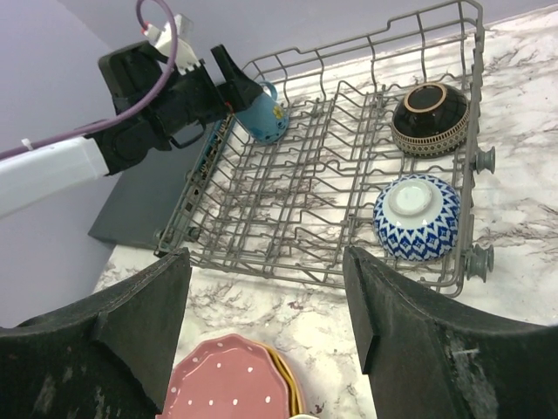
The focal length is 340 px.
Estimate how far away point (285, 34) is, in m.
0.696
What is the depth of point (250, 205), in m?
0.631
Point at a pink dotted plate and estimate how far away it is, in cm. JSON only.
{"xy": [229, 379], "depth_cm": 42.5}
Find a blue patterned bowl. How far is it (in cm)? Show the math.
Pixel: (417, 207)
Opposite edges: (416, 175), (416, 260)
Size in pixels = 260 - 175 = 85 px
True size ~ 10.4 cm
Distance = focal length * true size / size in pixels = 340 * 10.4 / 85 = 41.6 cm
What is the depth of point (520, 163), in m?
0.421
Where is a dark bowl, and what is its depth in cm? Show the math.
Pixel: (431, 117)
Opposite edges: (430, 82), (430, 156)
Size in pixels = 156 - 82 = 74 px
True size ~ 10.1 cm
Distance = focal length * true size / size in pixels = 340 * 10.1 / 74 = 46.4 cm
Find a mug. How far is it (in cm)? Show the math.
Pixel: (264, 120)
Opposite edges: (248, 131), (277, 103)
Size in pixels = sqrt((277 - 248)**2 + (131 - 103)**2) = 40 px
True size ~ 7.5 cm
Distance = focal length * true size / size in pixels = 340 * 7.5 / 40 = 63.8 cm
